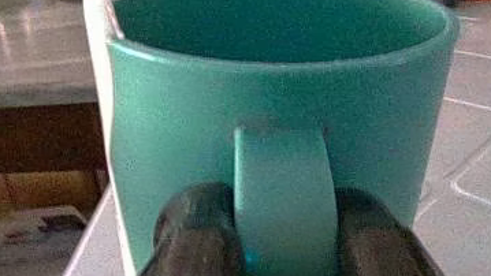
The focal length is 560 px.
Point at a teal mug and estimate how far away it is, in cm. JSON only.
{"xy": [286, 89], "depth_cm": 9.1}
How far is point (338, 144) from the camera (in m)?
0.10
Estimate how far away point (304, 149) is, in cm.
8.8
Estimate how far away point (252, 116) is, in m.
0.09
